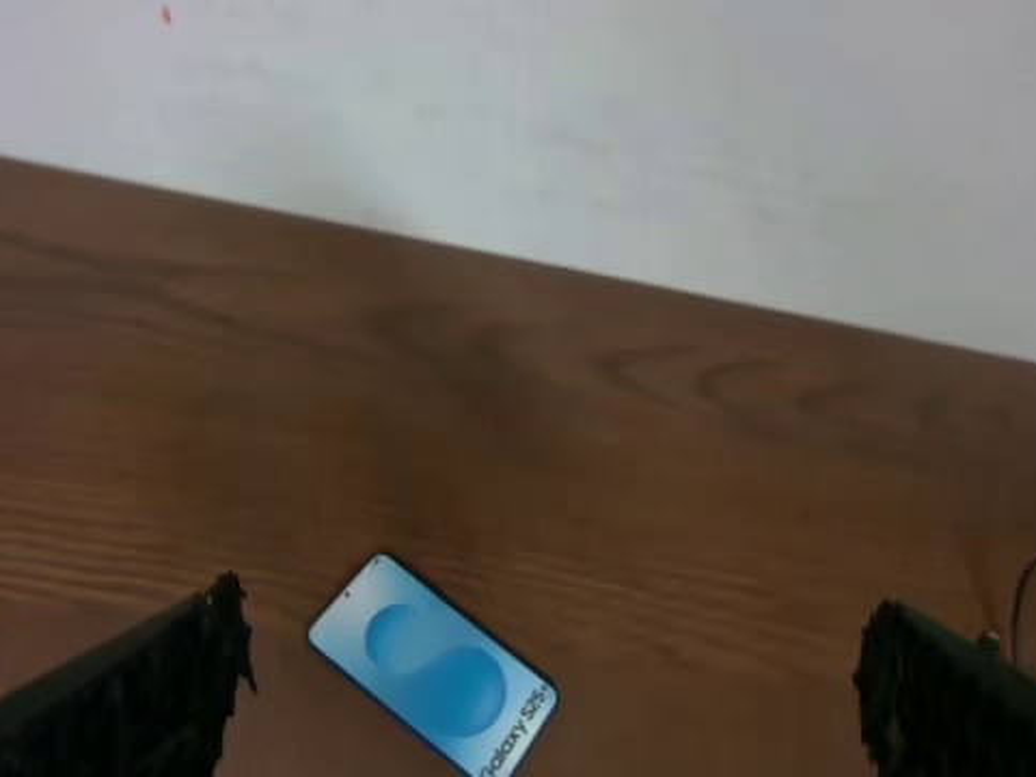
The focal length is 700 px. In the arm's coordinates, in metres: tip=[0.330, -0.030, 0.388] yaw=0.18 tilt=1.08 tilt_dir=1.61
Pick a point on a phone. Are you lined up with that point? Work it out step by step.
Phone: at (428, 661)
Spot straight below the gripper: below the picture
Error right in the picture ≈ 0.021 m
Error up in the picture ≈ 0.085 m
Picture right, in the arm's axes = (cos(yaw), sin(yaw)) = (cos(0.18), sin(0.18)) = (0.984, 0.179)
Picture up, in the arm's axes = (-sin(yaw), cos(yaw)) = (-0.179, 0.984)
Move = error right * picture right + error up * picture up = 0.021 * (0.984, 0.179) + 0.085 * (-0.179, 0.984) = (0.005, 0.087) m
Target = tip + move = (0.330, -0.030) + (0.005, 0.087) = (0.335, 0.057) m
Length of the move = sqrt(0.005^2 + 0.087^2) = 0.087 m
Lined up (within 0.02 m)? 0.087 >= 0.02, so no
